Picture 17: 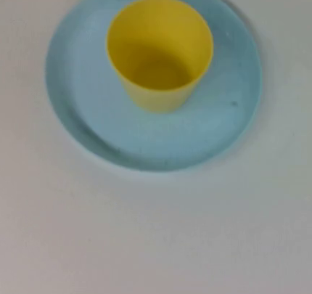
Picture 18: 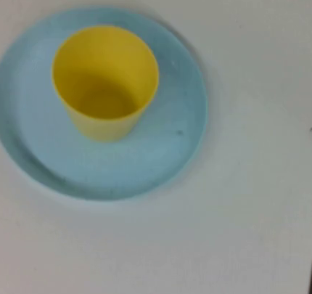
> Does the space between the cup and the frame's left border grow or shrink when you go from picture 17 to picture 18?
Shrink.
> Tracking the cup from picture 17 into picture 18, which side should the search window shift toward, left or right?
Left.
